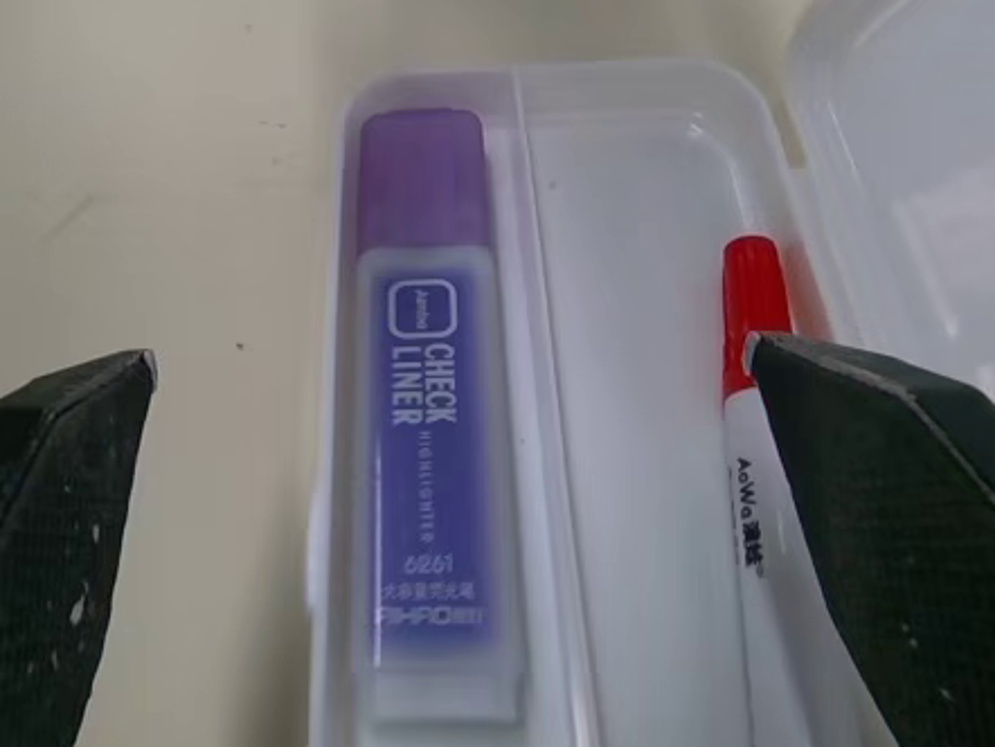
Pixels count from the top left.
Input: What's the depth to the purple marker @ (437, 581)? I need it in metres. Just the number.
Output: 0.126
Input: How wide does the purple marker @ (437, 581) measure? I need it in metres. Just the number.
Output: 0.024
